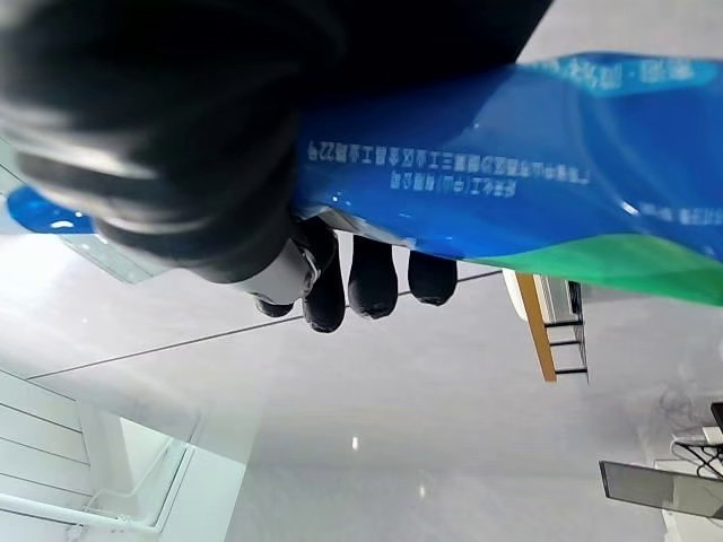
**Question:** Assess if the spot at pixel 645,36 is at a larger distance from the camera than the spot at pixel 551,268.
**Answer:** yep

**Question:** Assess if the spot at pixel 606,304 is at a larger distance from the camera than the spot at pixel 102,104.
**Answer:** yep

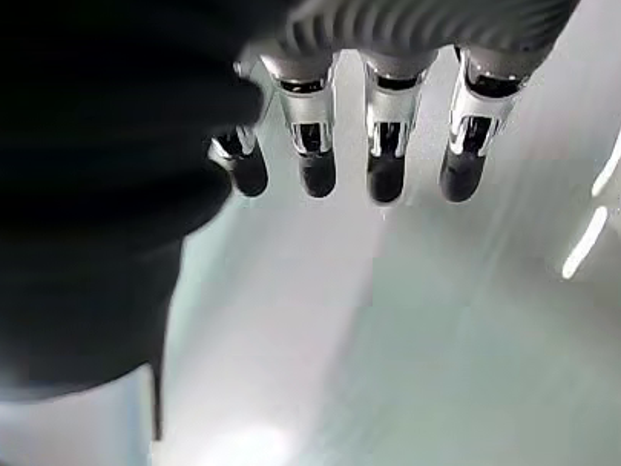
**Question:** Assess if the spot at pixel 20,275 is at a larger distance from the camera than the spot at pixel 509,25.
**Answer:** nope

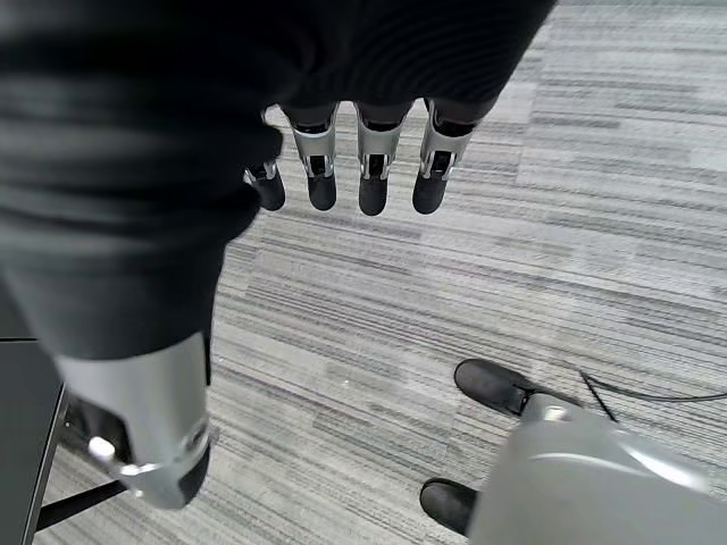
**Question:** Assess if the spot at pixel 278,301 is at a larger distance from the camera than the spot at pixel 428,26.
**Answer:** yep

